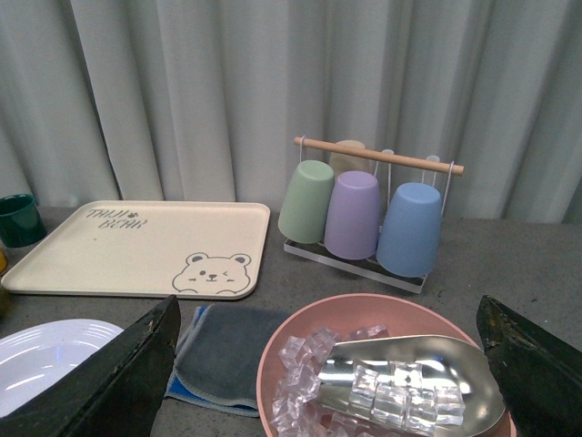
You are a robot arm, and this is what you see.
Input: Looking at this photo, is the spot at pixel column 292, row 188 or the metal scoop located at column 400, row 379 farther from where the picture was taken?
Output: spot at pixel column 292, row 188
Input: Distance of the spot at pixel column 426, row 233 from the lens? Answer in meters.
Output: 0.450
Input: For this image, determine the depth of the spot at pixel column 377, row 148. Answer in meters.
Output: 0.657
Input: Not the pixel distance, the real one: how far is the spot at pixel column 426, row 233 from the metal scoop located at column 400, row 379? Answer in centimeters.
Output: 20.1
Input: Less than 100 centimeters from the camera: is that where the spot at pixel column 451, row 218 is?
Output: yes
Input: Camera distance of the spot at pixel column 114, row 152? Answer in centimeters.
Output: 67.0
